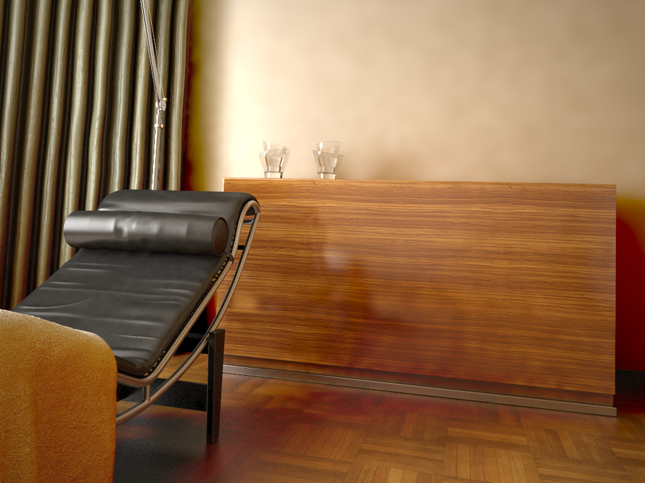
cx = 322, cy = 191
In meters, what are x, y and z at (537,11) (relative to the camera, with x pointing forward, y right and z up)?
(2.74, 1.06, 0.89)

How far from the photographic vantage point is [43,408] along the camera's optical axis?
102cm

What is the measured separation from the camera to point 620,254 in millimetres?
2564

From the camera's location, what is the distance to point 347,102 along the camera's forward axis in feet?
9.65

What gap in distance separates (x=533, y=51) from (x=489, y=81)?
0.81 ft

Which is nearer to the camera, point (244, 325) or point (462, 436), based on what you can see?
point (462, 436)

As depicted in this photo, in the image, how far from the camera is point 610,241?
7.14 feet

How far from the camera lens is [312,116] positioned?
9.78ft

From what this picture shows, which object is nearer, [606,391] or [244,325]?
[606,391]

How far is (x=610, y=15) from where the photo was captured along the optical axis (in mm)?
2654

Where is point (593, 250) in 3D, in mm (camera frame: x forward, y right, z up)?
(2190, 1067, -233)

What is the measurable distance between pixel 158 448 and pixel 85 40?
6.44ft

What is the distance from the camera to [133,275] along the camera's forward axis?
1795 mm

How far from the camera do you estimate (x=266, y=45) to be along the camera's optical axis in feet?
10.1

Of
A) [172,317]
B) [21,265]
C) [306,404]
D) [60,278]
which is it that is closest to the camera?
[172,317]

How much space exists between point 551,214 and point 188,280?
1.44 metres

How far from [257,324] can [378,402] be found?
2.11ft

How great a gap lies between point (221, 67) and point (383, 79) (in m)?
0.93

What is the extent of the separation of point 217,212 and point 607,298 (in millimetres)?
1531

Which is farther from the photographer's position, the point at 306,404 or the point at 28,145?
the point at 28,145

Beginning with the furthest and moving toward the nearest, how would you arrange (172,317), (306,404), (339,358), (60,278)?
(339,358), (306,404), (60,278), (172,317)

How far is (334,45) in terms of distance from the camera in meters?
2.98

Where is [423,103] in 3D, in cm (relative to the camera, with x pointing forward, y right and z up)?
(284, 52, 45)
